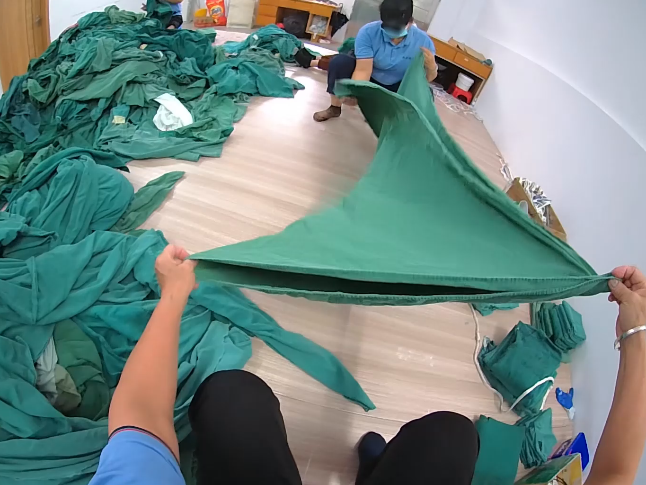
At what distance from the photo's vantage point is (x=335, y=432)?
65.6 centimetres

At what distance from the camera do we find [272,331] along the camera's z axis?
29.53 inches

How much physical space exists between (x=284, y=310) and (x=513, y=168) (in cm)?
161.9

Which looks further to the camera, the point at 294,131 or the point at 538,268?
the point at 294,131

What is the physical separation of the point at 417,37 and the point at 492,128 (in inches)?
40.92

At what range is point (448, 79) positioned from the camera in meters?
2.164

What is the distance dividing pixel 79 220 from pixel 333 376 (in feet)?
2.941

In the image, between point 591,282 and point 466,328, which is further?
point 466,328

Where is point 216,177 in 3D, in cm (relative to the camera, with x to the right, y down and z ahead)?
(-43.7, -27.0, 111.8)

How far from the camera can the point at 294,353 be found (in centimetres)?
74.3

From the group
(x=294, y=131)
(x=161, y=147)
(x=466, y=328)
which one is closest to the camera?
(x=466, y=328)

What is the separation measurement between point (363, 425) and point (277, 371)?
0.284 m

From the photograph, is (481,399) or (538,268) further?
(481,399)

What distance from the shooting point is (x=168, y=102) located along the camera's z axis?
4.217ft

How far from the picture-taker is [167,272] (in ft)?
1.312

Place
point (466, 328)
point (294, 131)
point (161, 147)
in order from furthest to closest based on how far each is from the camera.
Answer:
point (294, 131) > point (161, 147) > point (466, 328)

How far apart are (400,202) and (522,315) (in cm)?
79.4

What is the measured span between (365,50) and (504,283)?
4.388ft

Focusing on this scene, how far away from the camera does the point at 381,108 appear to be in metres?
1.138

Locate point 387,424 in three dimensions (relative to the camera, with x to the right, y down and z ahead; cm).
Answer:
(18.4, 50.5, 68.2)

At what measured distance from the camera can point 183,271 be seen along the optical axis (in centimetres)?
41.6

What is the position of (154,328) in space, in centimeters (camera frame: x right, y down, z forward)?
(-22.4, 11.3, 32.8)

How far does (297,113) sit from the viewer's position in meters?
1.623
